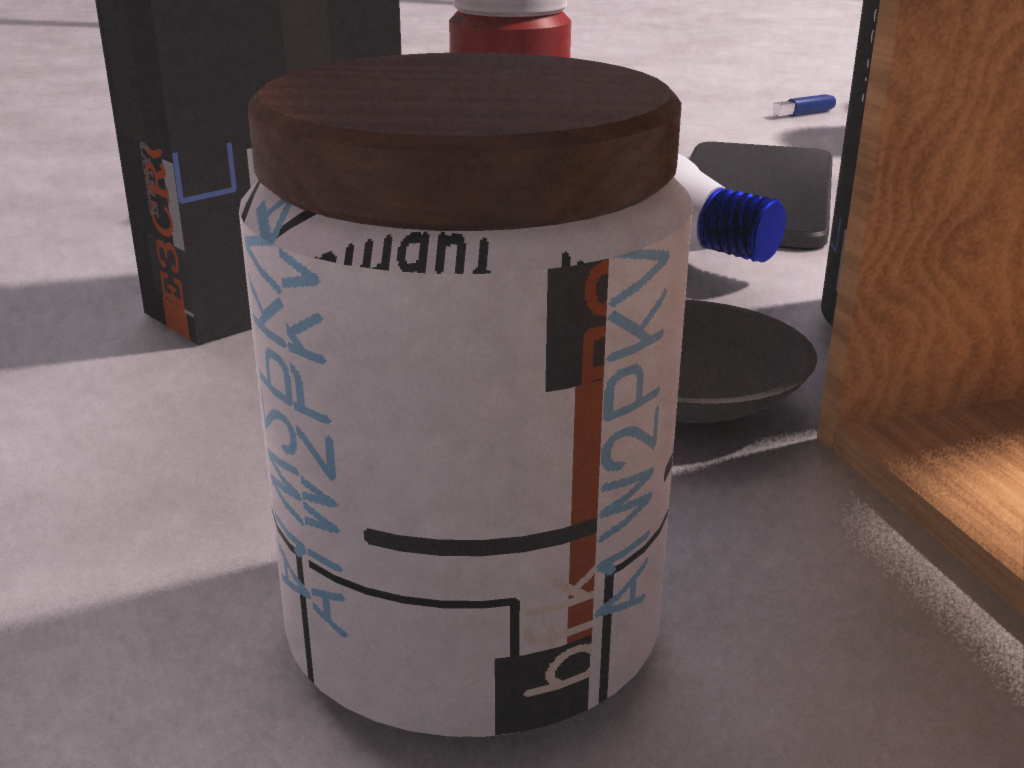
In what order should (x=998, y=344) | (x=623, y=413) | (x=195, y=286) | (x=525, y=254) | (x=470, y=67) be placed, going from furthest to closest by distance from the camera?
(x=195, y=286)
(x=998, y=344)
(x=470, y=67)
(x=623, y=413)
(x=525, y=254)

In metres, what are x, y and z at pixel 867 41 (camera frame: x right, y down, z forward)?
(0.114, -0.109, 0.349)

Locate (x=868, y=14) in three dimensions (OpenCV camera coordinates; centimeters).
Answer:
(11.3, -11.7, 34.7)

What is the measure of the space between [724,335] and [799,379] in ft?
0.170

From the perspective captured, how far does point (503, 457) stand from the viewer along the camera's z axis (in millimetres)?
183

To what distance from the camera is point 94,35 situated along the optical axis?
1005 millimetres

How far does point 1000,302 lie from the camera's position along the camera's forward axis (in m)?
0.316

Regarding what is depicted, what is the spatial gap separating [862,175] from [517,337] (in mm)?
155

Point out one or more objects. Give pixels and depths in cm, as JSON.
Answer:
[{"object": "jar", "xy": [468, 377], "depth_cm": 17.5}]

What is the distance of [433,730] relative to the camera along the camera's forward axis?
8.24 inches

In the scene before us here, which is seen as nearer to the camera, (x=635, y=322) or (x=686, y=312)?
(x=635, y=322)

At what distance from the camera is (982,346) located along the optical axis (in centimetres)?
32.1

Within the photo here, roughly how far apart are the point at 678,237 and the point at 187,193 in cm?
22.5

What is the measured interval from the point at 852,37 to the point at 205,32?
2.647ft

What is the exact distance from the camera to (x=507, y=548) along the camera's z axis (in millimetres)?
191

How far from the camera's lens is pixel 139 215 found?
387mm

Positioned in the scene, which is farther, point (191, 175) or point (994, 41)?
point (191, 175)

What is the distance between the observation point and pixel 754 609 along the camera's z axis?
0.254 m
